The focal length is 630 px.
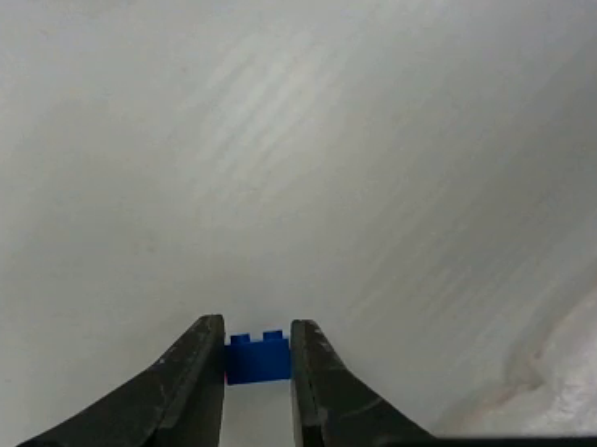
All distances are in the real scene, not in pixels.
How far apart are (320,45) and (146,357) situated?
0.312 feet

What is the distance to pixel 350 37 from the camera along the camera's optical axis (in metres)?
0.168

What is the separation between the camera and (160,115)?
0.172 metres

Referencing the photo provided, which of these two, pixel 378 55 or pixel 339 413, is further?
pixel 378 55

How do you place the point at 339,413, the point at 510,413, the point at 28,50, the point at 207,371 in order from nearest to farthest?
the point at 339,413 → the point at 207,371 → the point at 510,413 → the point at 28,50

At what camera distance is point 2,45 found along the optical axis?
0.179m

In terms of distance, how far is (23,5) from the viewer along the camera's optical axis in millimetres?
179

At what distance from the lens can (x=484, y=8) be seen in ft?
0.542

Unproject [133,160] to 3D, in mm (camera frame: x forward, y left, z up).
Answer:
(172, 45, 17)

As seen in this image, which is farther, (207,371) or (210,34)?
(210,34)

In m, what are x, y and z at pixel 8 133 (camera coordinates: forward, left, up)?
(0.177, 0.081, 0.025)

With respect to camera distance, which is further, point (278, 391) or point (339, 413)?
point (278, 391)

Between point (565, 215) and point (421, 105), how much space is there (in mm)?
46

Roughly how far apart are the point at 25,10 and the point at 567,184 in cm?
15.4

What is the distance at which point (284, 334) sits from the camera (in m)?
0.164

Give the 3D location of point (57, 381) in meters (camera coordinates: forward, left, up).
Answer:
(0.170, 0.067, -0.044)

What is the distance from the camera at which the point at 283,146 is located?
0.168 metres

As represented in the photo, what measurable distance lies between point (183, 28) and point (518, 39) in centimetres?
8.8

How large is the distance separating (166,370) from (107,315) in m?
0.071

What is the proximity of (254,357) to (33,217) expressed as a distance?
77 millimetres

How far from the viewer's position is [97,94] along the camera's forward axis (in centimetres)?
17.5

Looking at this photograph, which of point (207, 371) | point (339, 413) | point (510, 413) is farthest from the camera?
point (510, 413)

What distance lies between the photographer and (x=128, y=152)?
173mm
